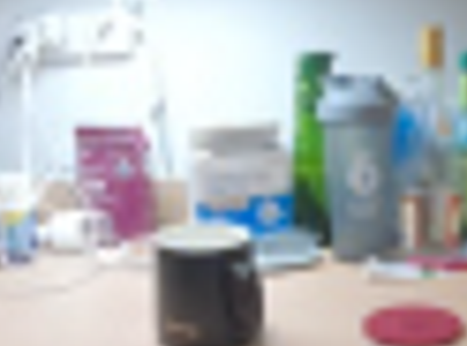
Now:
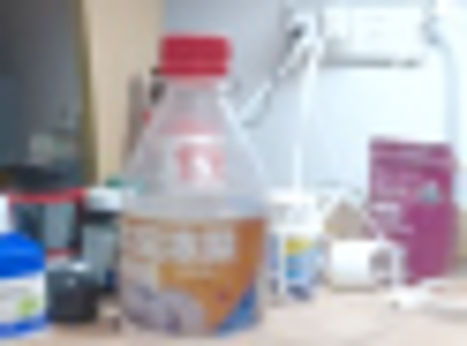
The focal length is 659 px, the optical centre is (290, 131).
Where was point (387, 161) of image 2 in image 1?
[90, 144]
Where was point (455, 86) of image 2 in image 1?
[159, 76]
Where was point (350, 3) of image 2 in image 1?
[63, 12]
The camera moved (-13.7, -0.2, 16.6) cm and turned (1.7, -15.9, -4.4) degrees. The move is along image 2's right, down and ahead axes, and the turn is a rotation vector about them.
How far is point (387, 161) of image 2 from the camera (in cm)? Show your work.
Same point in image 1: (90, 144)
Lens distortion: too large to triangulate
Estimated depth ≈ 74.2 cm
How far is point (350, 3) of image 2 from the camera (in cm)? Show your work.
Same point in image 1: (63, 12)
Lens distortion: too large to triangulate
Estimated depth ≈ 91.6 cm
